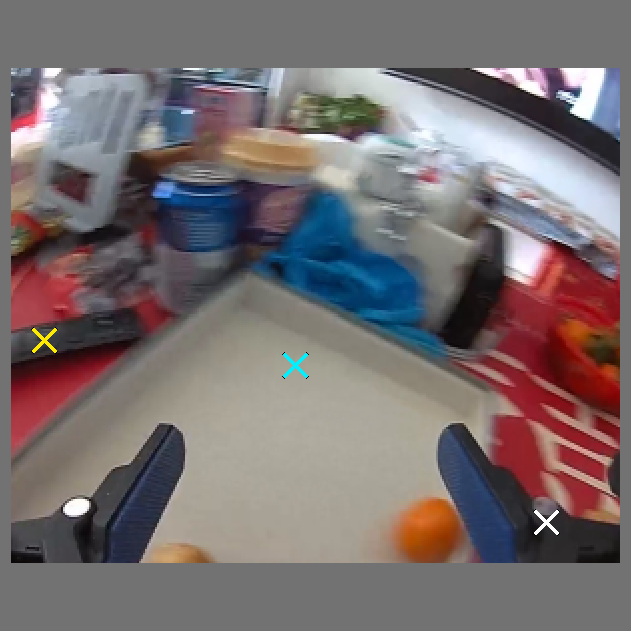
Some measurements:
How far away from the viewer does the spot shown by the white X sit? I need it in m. 0.061
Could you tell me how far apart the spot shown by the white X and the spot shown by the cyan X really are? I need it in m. 0.215
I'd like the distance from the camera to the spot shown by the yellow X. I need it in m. 0.208
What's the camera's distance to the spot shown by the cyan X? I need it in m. 0.266
